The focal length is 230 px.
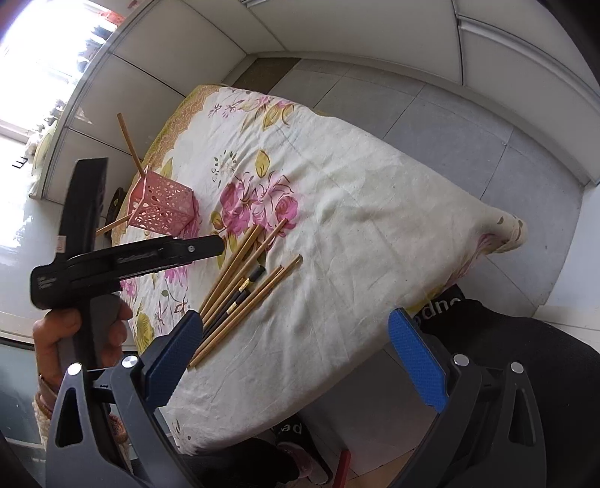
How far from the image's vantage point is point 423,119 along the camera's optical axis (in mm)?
487

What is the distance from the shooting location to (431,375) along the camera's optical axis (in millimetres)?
64

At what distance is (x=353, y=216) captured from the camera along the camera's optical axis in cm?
20.9

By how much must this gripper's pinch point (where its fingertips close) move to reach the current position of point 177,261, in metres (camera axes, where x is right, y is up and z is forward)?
(-0.088, 0.027, 0.025)

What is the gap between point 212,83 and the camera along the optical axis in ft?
3.12

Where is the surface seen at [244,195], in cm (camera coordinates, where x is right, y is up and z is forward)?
(-6.8, 6.9, 29.2)

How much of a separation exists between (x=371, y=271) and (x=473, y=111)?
61.1cm

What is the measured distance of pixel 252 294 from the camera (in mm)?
252

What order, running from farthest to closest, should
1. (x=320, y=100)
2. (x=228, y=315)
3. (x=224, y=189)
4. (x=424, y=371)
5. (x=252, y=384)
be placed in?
(x=320, y=100), (x=224, y=189), (x=228, y=315), (x=252, y=384), (x=424, y=371)

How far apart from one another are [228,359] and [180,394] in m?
0.16

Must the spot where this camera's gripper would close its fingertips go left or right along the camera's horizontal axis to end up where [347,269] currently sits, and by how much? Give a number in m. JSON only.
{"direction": "right", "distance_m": 0.044}

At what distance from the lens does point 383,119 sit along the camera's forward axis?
1.805ft

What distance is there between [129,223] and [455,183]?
0.66 m

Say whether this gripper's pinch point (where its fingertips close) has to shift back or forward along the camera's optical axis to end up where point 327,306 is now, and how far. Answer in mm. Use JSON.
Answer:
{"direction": "forward", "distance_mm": 76}

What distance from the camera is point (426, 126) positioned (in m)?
0.48

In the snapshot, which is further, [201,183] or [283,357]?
[201,183]

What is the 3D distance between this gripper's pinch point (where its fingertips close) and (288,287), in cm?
10.4

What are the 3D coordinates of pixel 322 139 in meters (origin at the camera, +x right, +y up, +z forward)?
(0.030, 0.125, 0.246)

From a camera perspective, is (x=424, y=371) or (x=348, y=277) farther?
(x=348, y=277)

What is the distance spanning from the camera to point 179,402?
0.29 m

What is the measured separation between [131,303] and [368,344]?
55.1 centimetres

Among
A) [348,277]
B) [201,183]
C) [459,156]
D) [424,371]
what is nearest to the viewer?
[424,371]

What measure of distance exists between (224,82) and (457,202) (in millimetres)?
1320

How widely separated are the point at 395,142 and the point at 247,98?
386mm

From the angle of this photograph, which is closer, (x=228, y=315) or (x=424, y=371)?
(x=424, y=371)

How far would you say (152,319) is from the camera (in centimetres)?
38.0

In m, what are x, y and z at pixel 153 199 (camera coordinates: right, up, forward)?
(-0.216, 0.074, 0.295)
